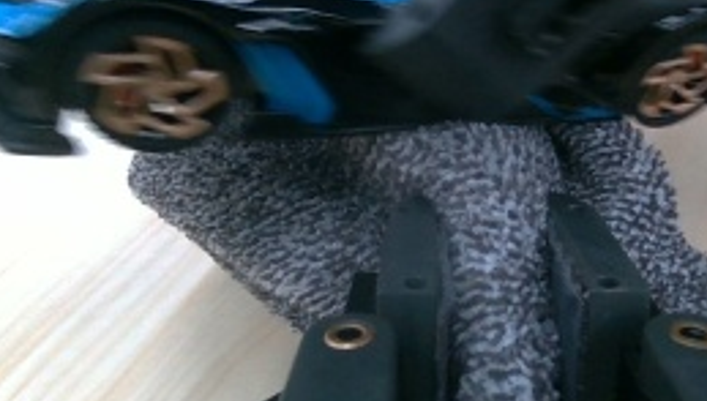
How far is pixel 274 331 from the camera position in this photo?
0.17 metres

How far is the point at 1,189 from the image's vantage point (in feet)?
0.70

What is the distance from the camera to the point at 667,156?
19.4cm

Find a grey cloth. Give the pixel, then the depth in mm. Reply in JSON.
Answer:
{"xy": [454, 216], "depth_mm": 90}

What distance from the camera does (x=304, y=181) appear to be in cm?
10.1

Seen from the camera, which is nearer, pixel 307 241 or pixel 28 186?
pixel 307 241

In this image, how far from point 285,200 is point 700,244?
0.14m

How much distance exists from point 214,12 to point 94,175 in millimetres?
153

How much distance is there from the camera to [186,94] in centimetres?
8.3

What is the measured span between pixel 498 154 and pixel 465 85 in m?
0.01

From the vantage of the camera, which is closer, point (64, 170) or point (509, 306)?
point (509, 306)

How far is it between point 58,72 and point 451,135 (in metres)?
0.06

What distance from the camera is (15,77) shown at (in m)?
0.08

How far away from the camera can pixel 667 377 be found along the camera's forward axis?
57 millimetres

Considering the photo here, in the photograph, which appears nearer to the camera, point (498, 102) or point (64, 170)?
point (498, 102)

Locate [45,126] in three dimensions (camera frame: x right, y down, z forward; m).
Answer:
(-0.039, -0.010, 0.083)

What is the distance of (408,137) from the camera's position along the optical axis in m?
0.10

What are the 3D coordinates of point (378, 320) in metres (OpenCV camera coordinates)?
(0.003, 0.014, 0.070)
